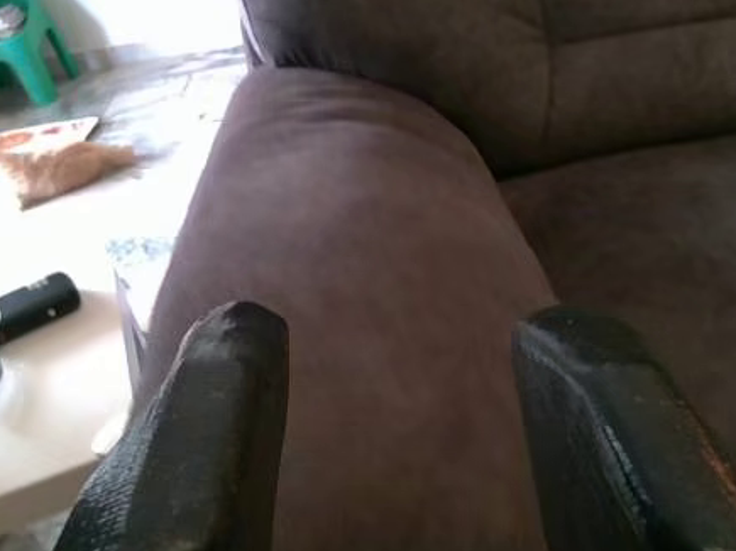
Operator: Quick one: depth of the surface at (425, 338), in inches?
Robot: It's 13.4 in away.
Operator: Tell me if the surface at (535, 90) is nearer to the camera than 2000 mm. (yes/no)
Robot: yes
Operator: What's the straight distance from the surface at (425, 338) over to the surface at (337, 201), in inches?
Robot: 5.6 in
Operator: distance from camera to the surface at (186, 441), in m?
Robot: Roughly 0.063 m from the viewpoint.
